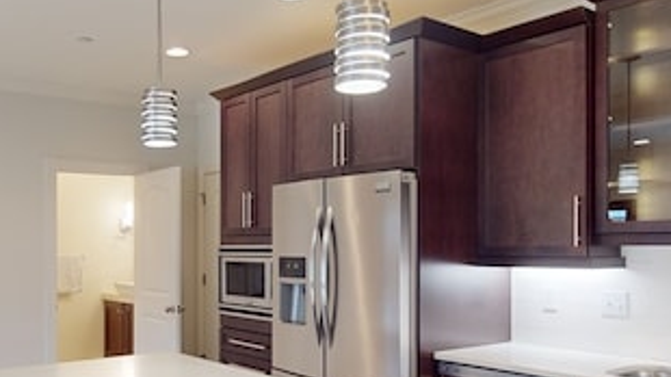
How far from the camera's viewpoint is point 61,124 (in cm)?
512

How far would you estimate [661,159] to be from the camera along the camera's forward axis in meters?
3.00

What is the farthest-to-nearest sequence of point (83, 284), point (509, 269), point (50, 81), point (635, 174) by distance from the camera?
point (83, 284) → point (50, 81) → point (509, 269) → point (635, 174)

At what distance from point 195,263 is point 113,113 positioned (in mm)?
1443

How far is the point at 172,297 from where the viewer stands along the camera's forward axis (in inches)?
191

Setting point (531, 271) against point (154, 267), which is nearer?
point (531, 271)

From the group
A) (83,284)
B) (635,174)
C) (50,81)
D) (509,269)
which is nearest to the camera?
(635,174)

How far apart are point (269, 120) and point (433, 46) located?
117cm

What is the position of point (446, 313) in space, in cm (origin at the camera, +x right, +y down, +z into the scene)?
(50, 59, 324)

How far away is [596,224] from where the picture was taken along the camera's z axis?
3.10 meters

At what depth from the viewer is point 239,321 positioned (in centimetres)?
408

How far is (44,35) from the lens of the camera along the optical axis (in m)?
3.84

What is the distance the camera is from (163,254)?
16.4 feet

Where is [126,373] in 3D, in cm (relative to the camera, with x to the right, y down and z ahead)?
(-79, 70, 238)

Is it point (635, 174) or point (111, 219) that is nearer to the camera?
point (635, 174)

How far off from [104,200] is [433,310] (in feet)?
17.0

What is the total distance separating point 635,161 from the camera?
306cm

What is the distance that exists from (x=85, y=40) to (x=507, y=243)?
8.76 ft

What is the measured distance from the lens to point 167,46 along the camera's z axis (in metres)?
4.19

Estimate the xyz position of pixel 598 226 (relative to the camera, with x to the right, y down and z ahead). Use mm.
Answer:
(1079, 174, 3092)

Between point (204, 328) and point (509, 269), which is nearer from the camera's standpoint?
point (509, 269)

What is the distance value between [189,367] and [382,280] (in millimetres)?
998

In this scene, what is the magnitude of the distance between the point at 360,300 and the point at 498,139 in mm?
1005
